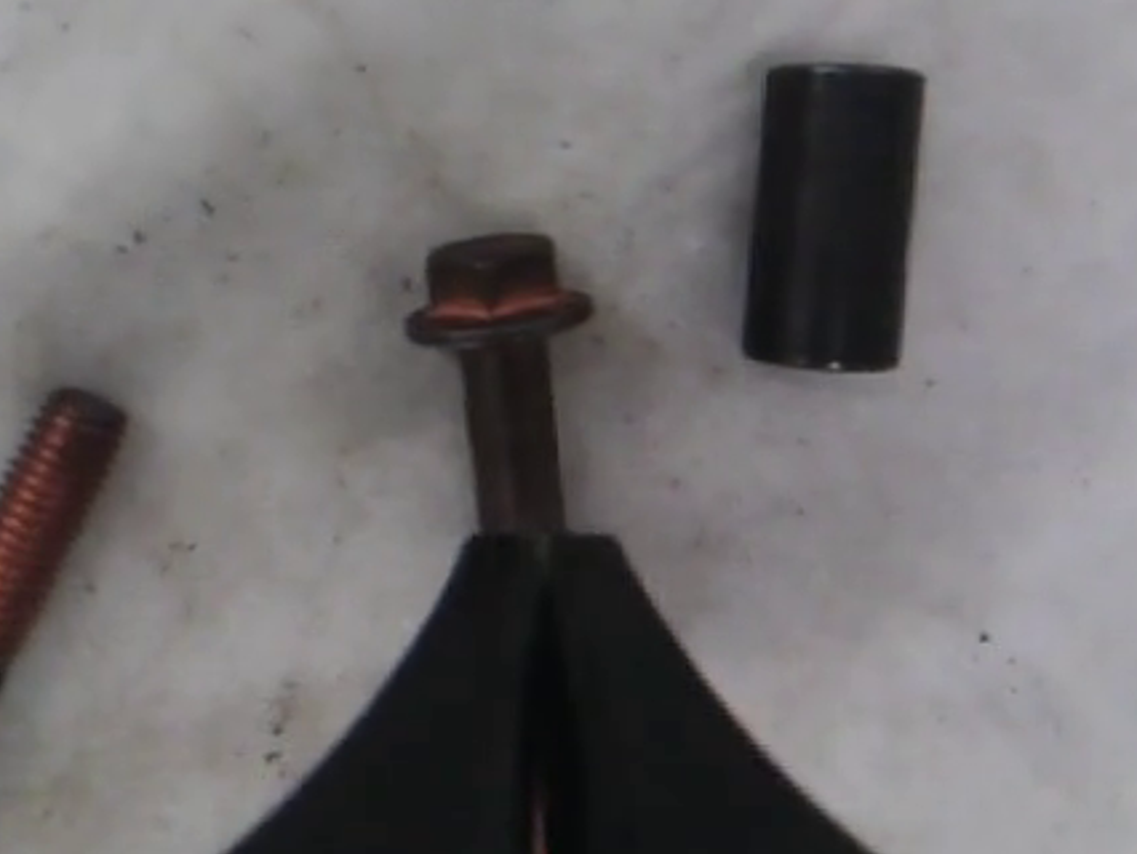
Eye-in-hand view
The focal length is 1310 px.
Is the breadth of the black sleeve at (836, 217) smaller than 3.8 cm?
Yep.
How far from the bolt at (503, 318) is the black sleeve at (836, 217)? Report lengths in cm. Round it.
Around 4 cm.
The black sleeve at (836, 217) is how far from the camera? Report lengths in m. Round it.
Around 0.15 m.
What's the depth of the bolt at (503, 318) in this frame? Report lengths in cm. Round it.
Around 14 cm.
